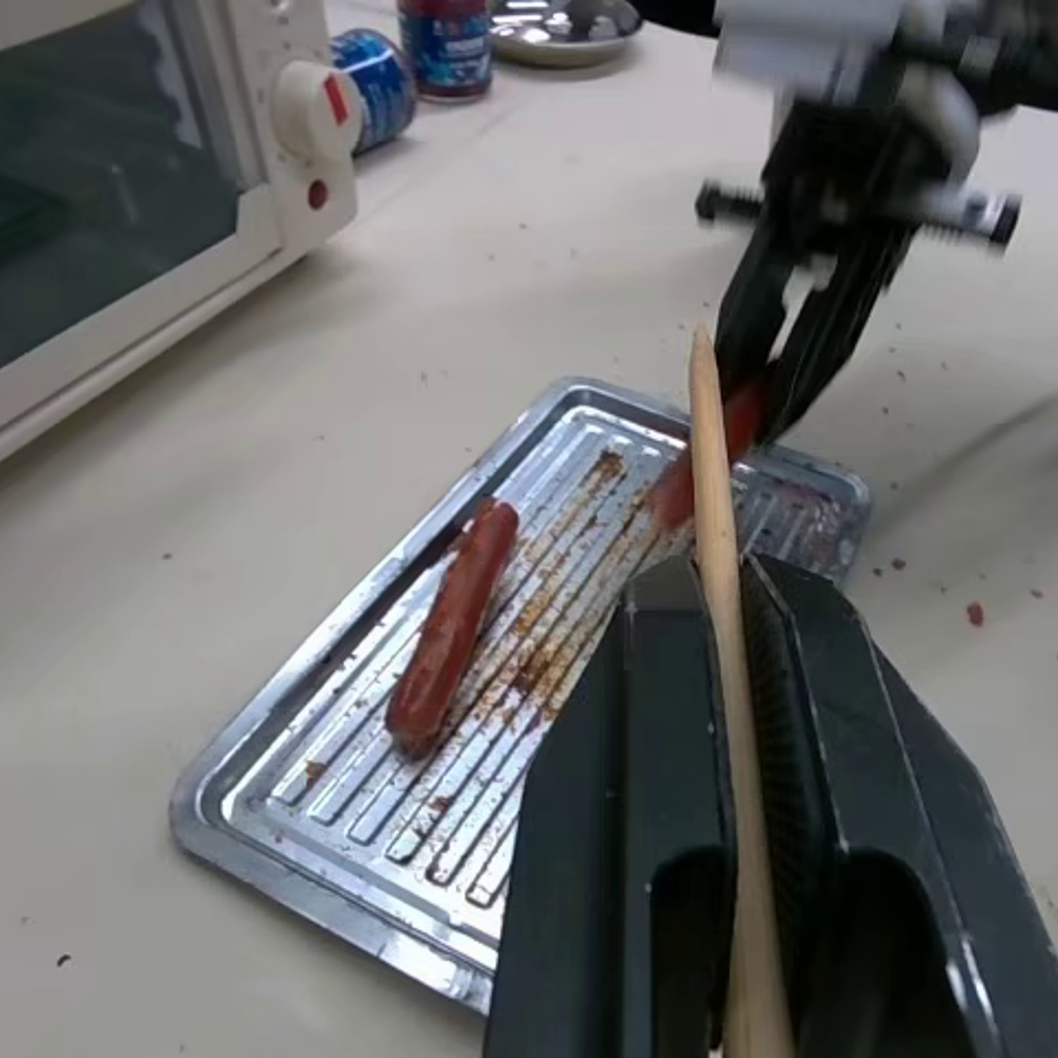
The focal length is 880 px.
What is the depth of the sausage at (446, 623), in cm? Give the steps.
Real size ≈ 1.6 cm
Opposite edges: (428, 616), (477, 637)
Apparent size = √((477 - 428)² + (637 - 616)²) = 53 px
Depth = focal length × real size / apparent size = 880 × 1.6 / 53 = 26.6 cm
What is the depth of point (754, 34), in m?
0.217
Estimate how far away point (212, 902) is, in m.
0.210
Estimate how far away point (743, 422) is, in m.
0.275
